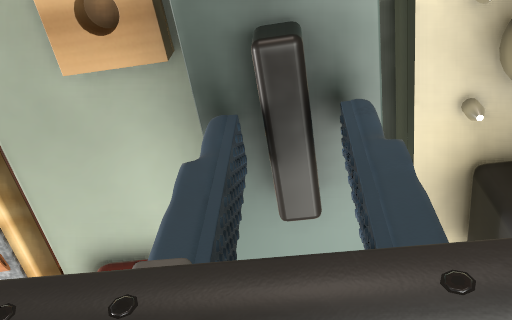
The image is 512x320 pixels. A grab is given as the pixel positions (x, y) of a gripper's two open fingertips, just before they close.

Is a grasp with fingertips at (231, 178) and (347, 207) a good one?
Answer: Yes

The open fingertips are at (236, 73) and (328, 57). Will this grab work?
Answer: Yes

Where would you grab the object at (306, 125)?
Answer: [[235, 126], [344, 112]]

